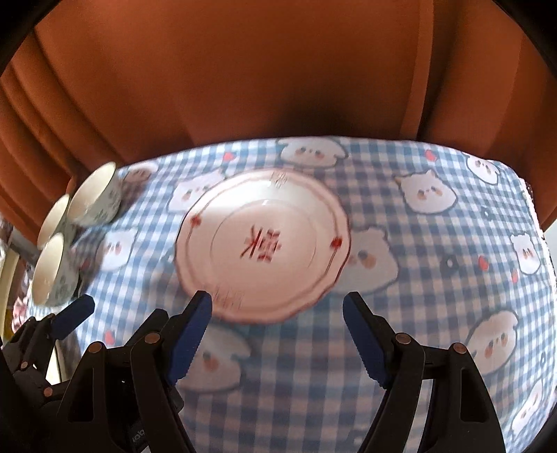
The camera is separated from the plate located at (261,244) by 22.8 centimetres.
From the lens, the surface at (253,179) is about 24.9 centimetres away.
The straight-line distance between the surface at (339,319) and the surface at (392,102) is 30.3 centimetres.
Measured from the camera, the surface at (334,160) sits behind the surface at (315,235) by 7.4 centimetres.
